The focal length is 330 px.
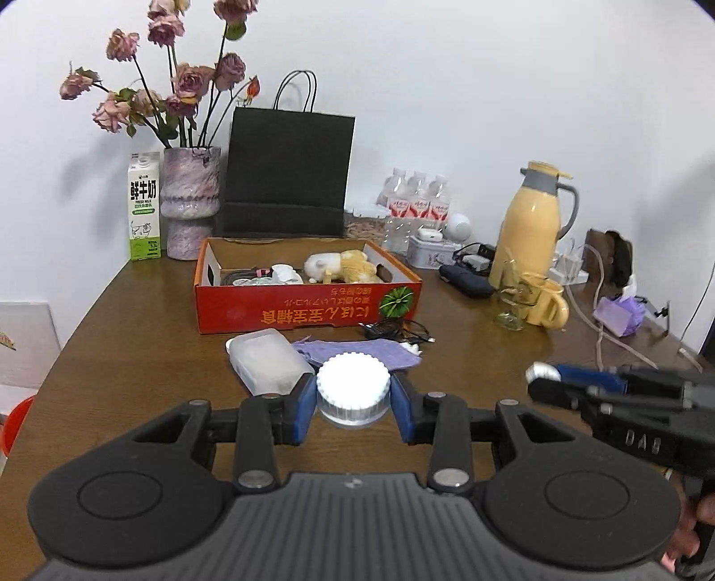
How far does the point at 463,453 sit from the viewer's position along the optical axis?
2.68 inches

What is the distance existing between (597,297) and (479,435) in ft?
3.290

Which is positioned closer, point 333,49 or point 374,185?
point 333,49

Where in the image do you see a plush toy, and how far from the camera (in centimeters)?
(342, 267), 60.1 centimeters

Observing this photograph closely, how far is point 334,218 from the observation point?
2.265ft

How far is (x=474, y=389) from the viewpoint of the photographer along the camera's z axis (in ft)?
1.256

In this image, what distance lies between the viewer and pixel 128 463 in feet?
0.178

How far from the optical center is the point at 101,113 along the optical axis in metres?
0.363

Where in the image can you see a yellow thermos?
(532,233)

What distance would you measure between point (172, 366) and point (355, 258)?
0.373 m

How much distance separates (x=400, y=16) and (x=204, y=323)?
81.7cm

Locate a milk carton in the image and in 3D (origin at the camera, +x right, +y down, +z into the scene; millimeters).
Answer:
(144, 206), at (-435, -192, 572)

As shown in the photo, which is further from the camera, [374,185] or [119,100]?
[374,185]

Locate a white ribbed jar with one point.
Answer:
(352, 393)

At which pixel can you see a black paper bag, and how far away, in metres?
[286, 174], 0.626 metres

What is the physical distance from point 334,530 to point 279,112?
2.236 feet

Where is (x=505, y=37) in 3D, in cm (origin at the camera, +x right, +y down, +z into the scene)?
(43.9, -76.5, 67.3)

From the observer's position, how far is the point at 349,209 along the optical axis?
70.3 cm

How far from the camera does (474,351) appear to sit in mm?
467

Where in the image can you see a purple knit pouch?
(359,347)

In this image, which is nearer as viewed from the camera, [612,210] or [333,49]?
[333,49]

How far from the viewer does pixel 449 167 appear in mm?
822

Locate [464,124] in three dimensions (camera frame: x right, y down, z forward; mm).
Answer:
(297, -471, 777)
